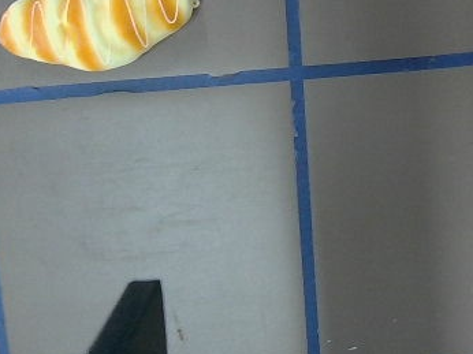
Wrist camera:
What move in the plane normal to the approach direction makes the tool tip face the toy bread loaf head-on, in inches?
Left by 6.2 inches, then up by 2.4 inches.
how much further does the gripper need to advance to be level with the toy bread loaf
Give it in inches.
Roughly 10.9 inches.
